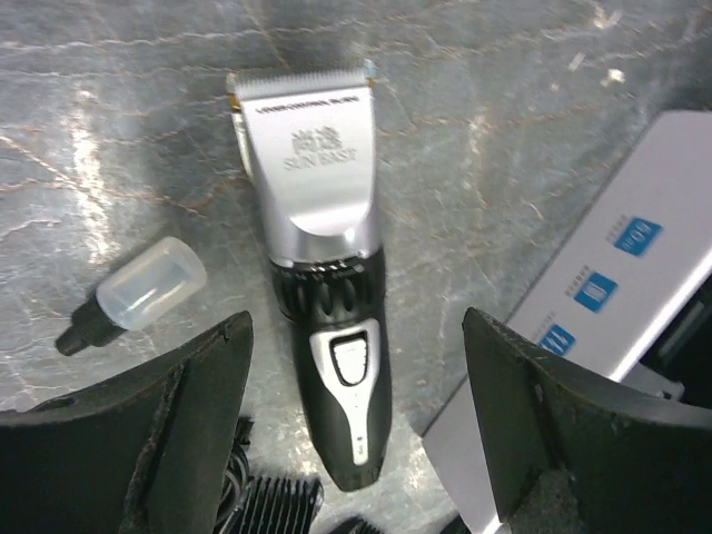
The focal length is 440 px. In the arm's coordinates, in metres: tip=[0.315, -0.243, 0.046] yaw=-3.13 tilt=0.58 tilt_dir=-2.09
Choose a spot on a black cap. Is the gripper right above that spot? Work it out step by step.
Black cap: pixel (92, 328)
Spot straight below the gripper: (357, 323)
Error right in the image ≈ -0.085 m
Error up in the image ≈ 0.002 m
Image right, in the arm's axes = (cos(yaw), sin(yaw)) = (cos(-3.13), sin(-3.13)) = (-1.000, -0.012)
Image up, in the arm's axes = (-sin(yaw), cos(yaw)) = (0.012, -1.000)
Move = error right × image right + error up × image up = -0.085 × (-1.000, -0.012) + 0.002 × (0.012, -1.000) = (0.085, -0.001) m
Target = tip + move = (0.315, -0.243) + (0.085, -0.001) = (0.400, -0.244) m
Length of the move = √(0.085² + (-0.001)²) = 0.085 m
Lined up (within 0.02 m)? 0.085 ≥ 0.02, so no
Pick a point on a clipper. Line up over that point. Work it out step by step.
Clipper: pixel (303, 125)
Spot straight below the gripper: (357, 323)
Error right in the image ≈ -0.014 m
Error up in the image ≈ 0.064 m
Image right, in the arm's axes = (cos(yaw), sin(yaw)) = (cos(-3.13), sin(-3.13)) = (-1.000, -0.012)
Image up, in the arm's axes = (-sin(yaw), cos(yaw)) = (0.012, -1.000)
Move = error right × image right + error up × image up = -0.014 × (-1.000, -0.012) + 0.064 × (0.012, -1.000) = (0.015, -0.064) m
Target = tip + move = (0.315, -0.243) + (0.015, -0.064) = (0.330, -0.307) m
Length of the move = √(0.015² + (-0.064)²) = 0.066 m
Lined up to begin with (within 0.02 m)? 0.066 ≥ 0.02, so no
